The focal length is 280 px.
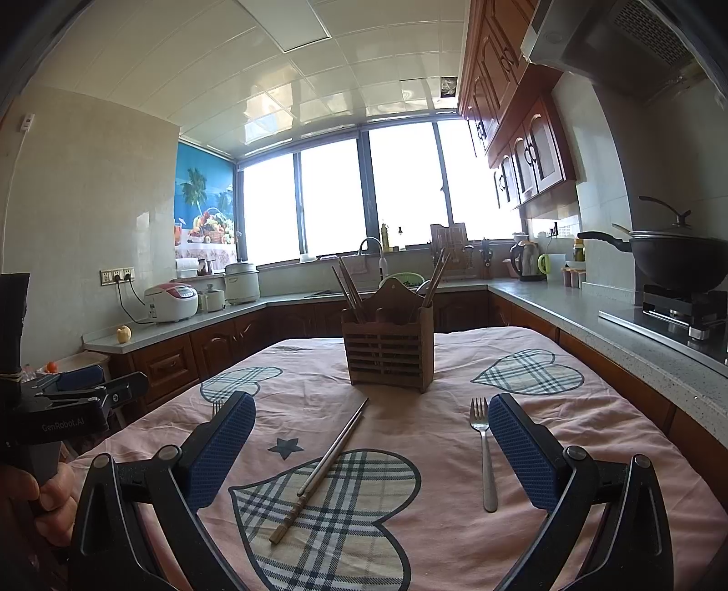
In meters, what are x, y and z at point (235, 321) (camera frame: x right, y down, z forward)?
(-0.783, 0.059, 1.514)

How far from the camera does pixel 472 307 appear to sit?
1.555m

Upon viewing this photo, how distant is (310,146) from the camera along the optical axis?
2.264 metres

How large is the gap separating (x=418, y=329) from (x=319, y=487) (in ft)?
0.896

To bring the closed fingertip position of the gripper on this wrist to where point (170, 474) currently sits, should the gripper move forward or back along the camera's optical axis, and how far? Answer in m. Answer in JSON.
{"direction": "back", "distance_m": 0.079}

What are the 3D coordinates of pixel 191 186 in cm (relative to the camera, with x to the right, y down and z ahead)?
(-149.4, -105.1, 183.7)

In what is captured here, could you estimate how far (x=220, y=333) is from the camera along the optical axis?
1.370 m

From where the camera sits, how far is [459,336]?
71.7cm

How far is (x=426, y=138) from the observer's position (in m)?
2.102

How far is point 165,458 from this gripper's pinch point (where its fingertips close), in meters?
0.095

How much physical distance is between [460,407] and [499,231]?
2.134m

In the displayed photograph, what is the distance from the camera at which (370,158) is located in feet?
7.299

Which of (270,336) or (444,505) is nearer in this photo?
(444,505)

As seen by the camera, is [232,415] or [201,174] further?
[201,174]

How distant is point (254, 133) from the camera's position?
200.2cm

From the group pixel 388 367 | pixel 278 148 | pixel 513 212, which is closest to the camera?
pixel 388 367

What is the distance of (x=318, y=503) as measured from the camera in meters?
0.219

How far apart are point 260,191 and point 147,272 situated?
151.8 centimetres

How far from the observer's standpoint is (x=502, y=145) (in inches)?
55.72

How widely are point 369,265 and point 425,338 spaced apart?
1.790 m

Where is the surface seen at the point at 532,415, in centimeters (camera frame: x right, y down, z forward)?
(21.6, 13.8, 30.7)

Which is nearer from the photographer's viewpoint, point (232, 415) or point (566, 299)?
point (232, 415)

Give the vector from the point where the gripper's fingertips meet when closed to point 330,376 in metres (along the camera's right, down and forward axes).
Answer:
(-0.080, 0.093, 0.417)

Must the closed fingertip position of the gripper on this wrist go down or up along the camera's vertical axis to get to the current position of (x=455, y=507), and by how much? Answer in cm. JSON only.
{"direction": "down", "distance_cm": 13.7}

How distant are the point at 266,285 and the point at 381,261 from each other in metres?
1.142

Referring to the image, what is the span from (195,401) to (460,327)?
4.734 ft

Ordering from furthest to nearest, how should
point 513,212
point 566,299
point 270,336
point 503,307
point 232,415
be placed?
point 513,212
point 270,336
point 503,307
point 566,299
point 232,415
